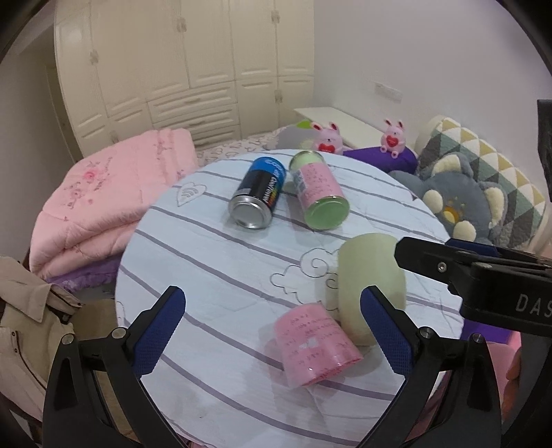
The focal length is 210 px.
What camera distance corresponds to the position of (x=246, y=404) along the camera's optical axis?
0.147 metres

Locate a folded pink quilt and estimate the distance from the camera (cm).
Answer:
[100,203], 61.8 cm

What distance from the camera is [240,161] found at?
17.61 inches

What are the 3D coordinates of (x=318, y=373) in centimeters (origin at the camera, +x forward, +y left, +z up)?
(12.9, -3.5, -10.9)

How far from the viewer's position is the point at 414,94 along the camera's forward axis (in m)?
0.828

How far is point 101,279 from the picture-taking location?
2.336 ft

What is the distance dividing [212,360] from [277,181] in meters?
0.254

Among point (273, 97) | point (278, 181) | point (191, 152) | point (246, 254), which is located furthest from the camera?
point (273, 97)

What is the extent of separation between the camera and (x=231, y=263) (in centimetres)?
26.9

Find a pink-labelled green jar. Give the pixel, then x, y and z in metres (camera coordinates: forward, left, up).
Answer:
[318, 190], at (0.274, -0.063, 0.049)

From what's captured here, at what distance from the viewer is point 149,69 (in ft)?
3.740

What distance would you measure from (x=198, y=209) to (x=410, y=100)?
127.9 centimetres

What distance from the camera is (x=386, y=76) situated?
0.949 m

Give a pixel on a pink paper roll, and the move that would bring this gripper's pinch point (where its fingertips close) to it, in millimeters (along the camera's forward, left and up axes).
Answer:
(314,348), offset (13, -33, -60)

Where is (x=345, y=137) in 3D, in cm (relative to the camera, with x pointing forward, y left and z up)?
(111.6, -43.6, 52.5)

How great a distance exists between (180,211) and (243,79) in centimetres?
171.4

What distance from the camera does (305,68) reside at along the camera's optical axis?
158.1 centimetres

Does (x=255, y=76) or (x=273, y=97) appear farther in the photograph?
(x=273, y=97)

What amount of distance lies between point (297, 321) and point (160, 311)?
0.388 ft

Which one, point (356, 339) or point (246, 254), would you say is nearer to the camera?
point (356, 339)
